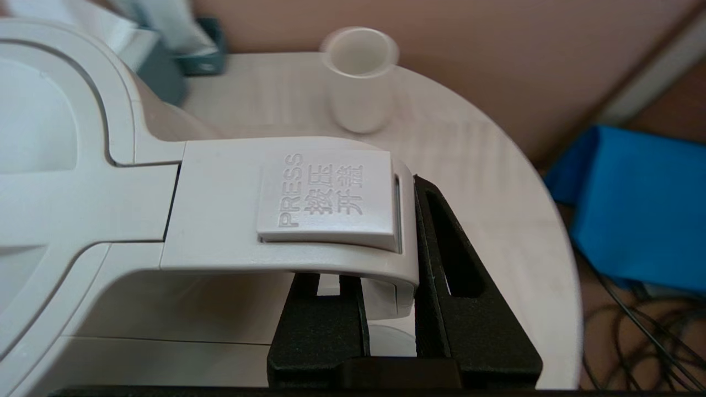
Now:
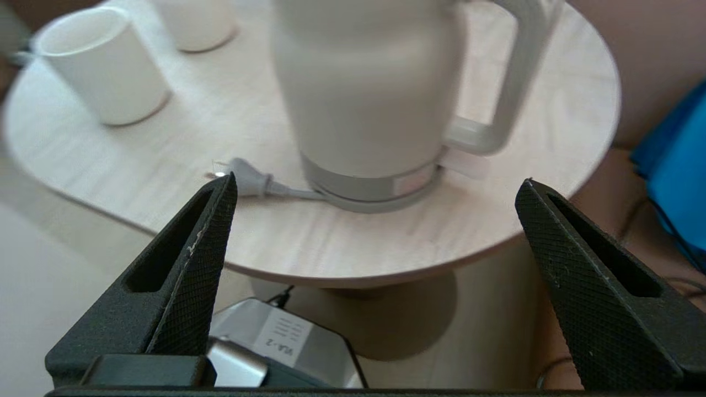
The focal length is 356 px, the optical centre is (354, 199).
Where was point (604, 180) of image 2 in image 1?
hidden
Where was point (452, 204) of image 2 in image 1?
out of view
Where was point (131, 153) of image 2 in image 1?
out of view
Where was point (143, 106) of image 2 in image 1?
out of view
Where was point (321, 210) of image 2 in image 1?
out of view
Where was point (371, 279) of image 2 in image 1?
out of view
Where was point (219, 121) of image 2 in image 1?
out of view
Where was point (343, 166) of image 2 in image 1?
out of view
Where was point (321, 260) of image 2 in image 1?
out of view
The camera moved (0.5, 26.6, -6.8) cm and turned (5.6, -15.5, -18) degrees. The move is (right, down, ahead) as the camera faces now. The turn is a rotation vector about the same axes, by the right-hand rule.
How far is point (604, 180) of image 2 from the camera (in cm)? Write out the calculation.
Match in image 1: hidden, so can't triangulate
Depth ≈ 65.4 cm
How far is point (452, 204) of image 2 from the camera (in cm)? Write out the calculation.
Match in image 1: out of view, so can't triangulate
Depth ≈ 30.4 cm
